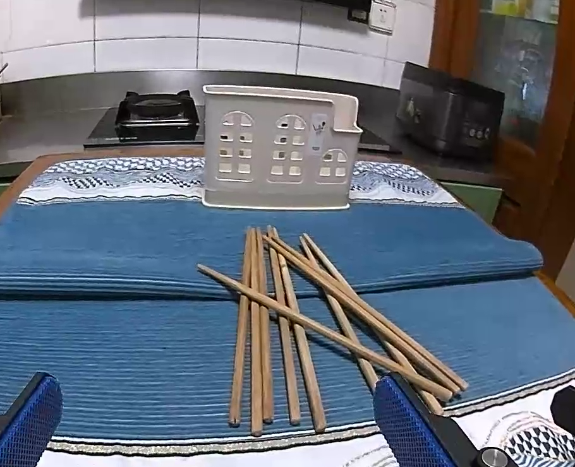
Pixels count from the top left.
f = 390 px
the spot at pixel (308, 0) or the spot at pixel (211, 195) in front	The spot at pixel (211, 195).
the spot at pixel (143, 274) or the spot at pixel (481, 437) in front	The spot at pixel (481, 437).
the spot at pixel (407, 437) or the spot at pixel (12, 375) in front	The spot at pixel (407, 437).
